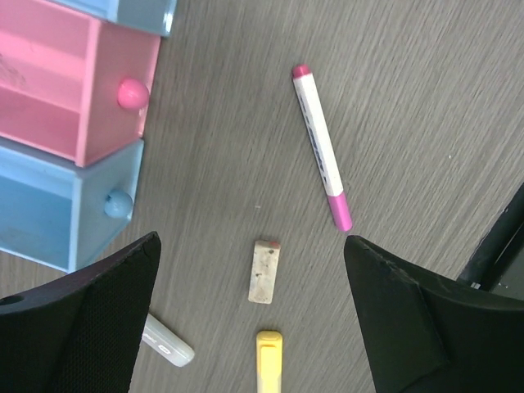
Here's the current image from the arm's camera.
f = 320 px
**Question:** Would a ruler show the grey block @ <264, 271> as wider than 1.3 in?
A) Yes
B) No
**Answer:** B) No

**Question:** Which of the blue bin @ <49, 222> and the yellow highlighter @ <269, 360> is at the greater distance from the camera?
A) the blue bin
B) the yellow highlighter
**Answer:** B) the yellow highlighter

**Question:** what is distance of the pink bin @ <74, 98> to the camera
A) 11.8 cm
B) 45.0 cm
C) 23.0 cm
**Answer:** C) 23.0 cm

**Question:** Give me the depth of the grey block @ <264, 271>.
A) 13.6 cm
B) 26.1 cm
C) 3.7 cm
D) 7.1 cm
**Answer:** B) 26.1 cm

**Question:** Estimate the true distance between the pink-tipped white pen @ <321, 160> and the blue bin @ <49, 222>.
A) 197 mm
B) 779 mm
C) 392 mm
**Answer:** A) 197 mm

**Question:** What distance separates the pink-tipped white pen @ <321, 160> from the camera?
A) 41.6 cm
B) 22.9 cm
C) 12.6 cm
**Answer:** B) 22.9 cm

